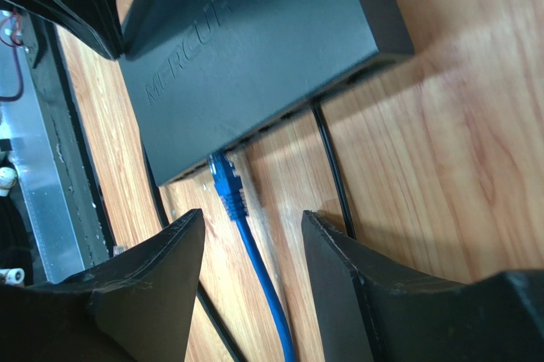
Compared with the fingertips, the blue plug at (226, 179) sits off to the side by 0.015 m to the left.
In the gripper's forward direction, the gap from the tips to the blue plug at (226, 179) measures 0.022 m.
